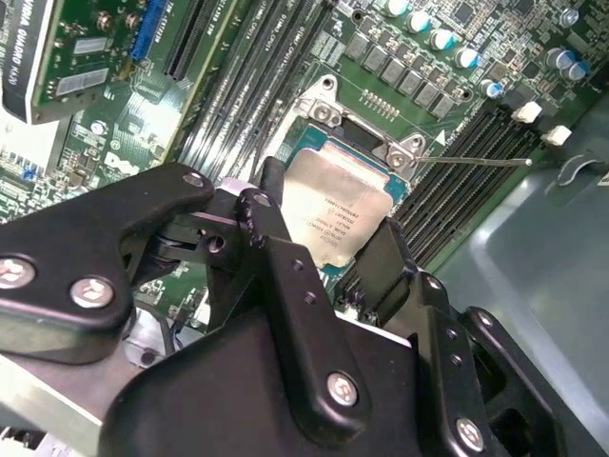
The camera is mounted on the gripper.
Input: Give me the range from the camera to the spot at pixel (x=115, y=142). Answer in mm. Digits only.
Output: 208
Input: How far does the spot at pixel (x=115, y=142) sit from the spot at pixel (x=113, y=354), in mm? Digits only.
Output: 176
Input: Give me the range from the camera to the spot at pixel (x=473, y=43). Answer in mm. Digits only.
Output: 178
Input: Which of the spot at pixel (x=519, y=332) and the spot at pixel (x=113, y=354) is at the front, depth-wise?
Output: spot at pixel (x=113, y=354)
Input: How far are the spot at pixel (x=216, y=68) and the spot at pixel (x=519, y=332) from each other, in mm? Digits only.
Output: 184
Input: The spot at pixel (x=216, y=68) nearer to the lens than the spot at pixel (x=402, y=297)? (Y/N)
Output: N
Input: Depth of the spot at pixel (x=420, y=375) from the viewer, in mm? Digits only.
Output: 82
Input: Between the spot at pixel (x=473, y=43) and the spot at pixel (x=420, y=375), how far is it, in mm? Digits only.
Output: 163
